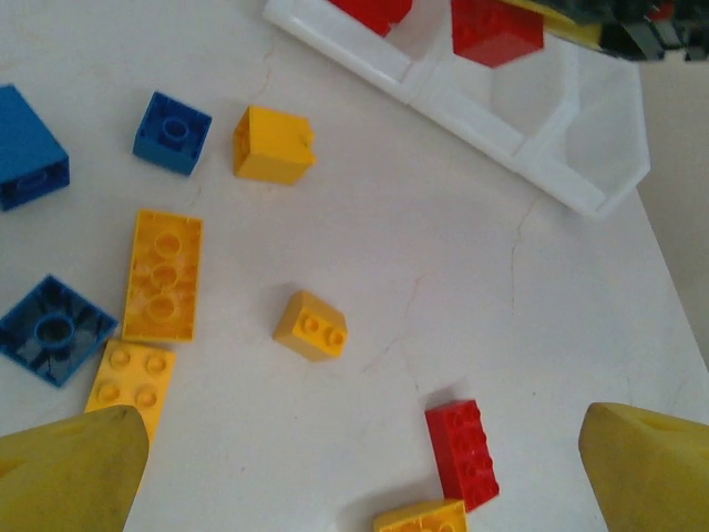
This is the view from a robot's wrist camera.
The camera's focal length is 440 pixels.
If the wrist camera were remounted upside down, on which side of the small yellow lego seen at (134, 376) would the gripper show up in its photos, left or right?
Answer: left
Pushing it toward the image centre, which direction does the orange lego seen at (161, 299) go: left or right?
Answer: right
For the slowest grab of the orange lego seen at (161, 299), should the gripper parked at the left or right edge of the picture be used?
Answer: right
